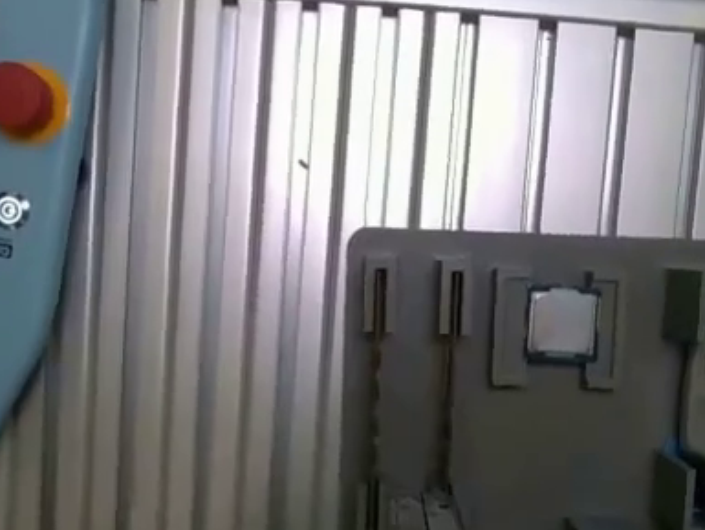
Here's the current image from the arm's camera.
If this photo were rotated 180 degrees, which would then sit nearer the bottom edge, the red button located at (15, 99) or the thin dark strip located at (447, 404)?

The red button

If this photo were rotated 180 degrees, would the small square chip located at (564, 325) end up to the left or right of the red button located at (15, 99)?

Left

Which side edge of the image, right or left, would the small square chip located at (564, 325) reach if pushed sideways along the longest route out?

Left

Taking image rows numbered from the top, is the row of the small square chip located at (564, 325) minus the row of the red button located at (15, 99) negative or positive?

Positive

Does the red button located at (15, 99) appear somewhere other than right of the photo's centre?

Yes

